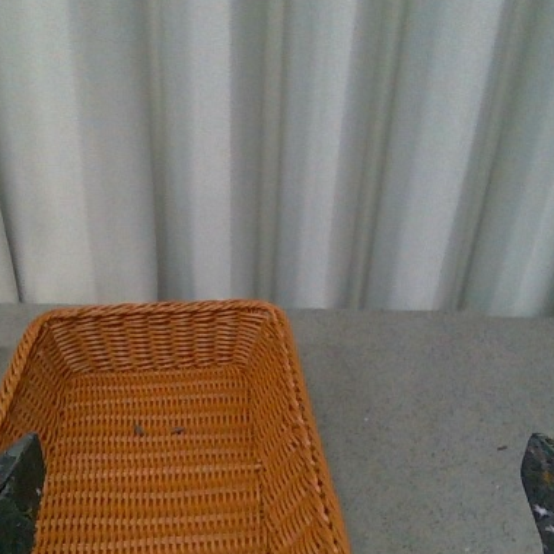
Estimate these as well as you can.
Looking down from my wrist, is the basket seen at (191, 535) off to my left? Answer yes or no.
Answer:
Yes.
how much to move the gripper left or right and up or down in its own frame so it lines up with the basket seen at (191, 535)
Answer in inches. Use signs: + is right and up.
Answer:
[-1, -10]
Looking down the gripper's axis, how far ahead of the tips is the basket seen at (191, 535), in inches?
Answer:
8
